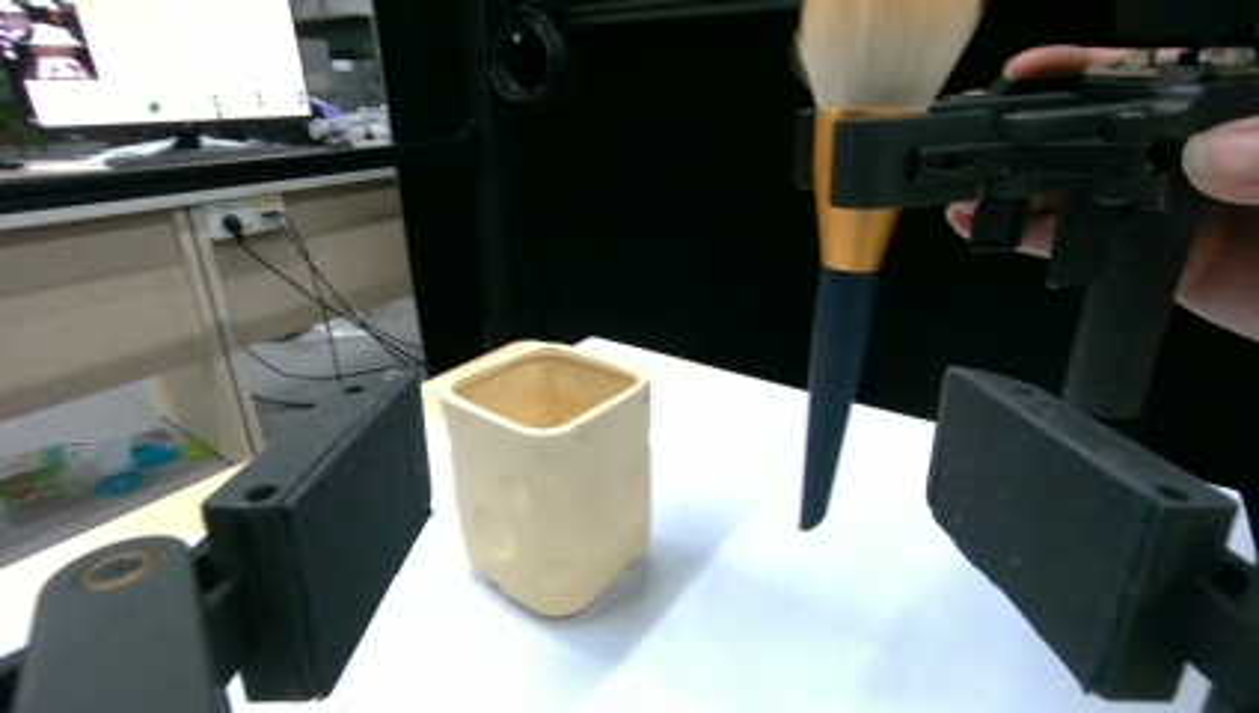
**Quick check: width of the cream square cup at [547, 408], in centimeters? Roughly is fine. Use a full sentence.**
To grasp the cream square cup at [547, 408], the gripper must open about 10 cm.

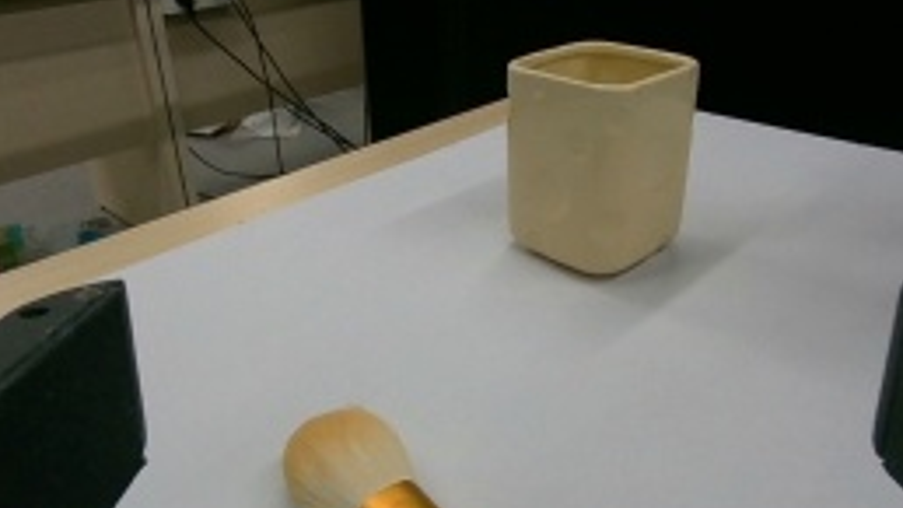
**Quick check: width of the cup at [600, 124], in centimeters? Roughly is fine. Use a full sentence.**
To grasp the cup at [600, 124], the gripper must open about 10 cm.

